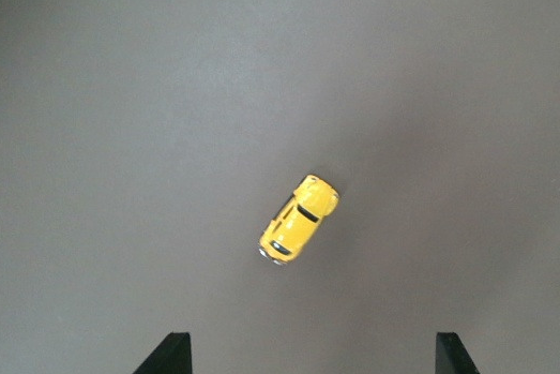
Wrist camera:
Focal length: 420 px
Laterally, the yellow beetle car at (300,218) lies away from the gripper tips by 0.034 m left.
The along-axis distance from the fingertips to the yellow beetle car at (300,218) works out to 0.292 m.
